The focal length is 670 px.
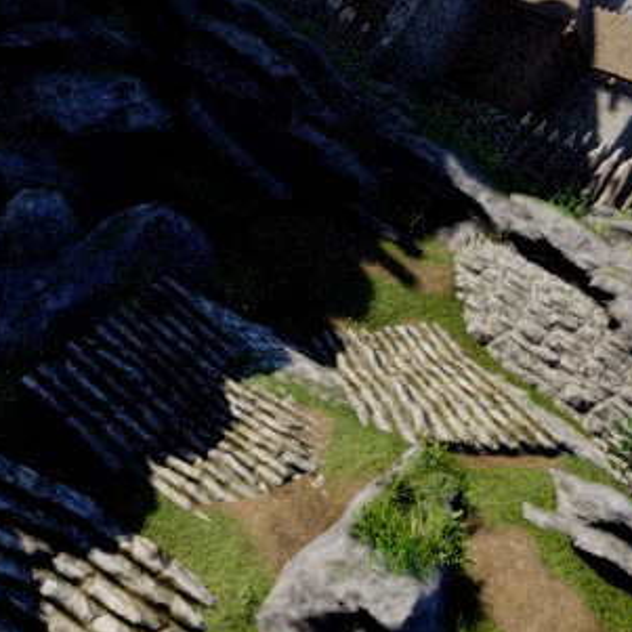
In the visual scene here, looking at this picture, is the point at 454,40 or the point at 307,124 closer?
the point at 307,124

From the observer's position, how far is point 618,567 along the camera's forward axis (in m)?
10.5

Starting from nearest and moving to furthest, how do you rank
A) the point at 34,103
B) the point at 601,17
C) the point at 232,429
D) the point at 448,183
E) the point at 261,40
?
the point at 232,429, the point at 34,103, the point at 261,40, the point at 448,183, the point at 601,17

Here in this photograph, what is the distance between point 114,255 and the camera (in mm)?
13058

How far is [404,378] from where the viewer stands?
15134 mm

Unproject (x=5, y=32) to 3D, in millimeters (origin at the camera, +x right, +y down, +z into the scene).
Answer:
(-7473, -6826, 14909)

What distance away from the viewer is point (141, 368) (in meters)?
11.9

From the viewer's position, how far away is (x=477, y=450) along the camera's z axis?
12.5 meters

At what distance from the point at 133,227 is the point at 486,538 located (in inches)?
337

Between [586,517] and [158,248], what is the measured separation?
365 inches

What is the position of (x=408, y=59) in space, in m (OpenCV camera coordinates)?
(3.28, -9.40, 23.94)

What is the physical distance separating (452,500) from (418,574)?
7.37 feet

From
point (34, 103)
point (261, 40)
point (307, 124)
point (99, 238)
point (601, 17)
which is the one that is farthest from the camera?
point (601, 17)

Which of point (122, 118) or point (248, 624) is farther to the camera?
point (122, 118)

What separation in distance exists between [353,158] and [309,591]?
1231cm

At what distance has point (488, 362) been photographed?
692 inches

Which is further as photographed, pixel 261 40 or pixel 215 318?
pixel 261 40

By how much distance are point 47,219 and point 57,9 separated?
20.6 ft

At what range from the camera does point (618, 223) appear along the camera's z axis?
18.0 m

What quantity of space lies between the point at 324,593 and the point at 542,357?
1037 cm

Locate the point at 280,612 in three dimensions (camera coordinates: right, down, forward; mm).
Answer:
(-519, 3797, 9196)

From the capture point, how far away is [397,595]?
8638 millimetres

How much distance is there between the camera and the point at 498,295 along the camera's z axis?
18002mm
